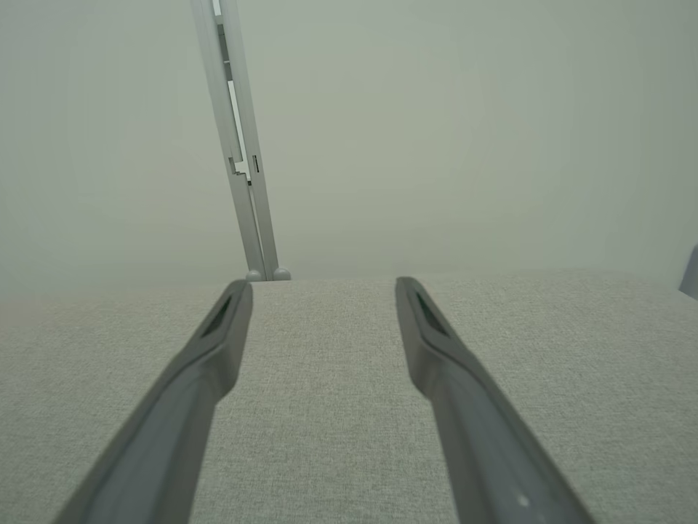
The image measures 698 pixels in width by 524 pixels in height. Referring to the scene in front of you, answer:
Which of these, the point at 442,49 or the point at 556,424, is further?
the point at 442,49

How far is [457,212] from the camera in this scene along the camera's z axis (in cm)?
78.8

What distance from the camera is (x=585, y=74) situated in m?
0.69

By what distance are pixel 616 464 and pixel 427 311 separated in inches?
8.88

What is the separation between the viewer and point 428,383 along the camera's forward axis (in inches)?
3.40

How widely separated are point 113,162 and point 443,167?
704 mm

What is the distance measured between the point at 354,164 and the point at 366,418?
0.57 meters

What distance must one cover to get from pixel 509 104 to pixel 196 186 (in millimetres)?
651

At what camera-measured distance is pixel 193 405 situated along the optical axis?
0.07 meters

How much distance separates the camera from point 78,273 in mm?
828

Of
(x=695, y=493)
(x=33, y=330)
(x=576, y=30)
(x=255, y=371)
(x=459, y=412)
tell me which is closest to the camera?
(x=459, y=412)

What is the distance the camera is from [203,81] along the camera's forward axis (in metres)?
0.67

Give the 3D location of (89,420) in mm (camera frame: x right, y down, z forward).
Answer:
(-212, 130, 268)

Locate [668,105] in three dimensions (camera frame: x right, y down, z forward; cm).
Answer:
(60.3, -29.6, 71.2)

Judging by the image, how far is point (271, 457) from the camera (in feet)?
0.78

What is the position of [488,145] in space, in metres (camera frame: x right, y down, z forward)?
(0.273, -0.230, 0.733)

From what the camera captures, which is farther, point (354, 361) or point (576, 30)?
point (576, 30)

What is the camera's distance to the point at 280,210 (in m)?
0.78

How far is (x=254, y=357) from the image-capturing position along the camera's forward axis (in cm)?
33.0

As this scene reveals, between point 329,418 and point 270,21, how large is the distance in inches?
26.76

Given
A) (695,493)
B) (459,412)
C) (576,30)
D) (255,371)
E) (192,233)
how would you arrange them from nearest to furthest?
(459,412) → (695,493) → (255,371) → (576,30) → (192,233)

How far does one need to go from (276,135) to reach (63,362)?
54.5cm
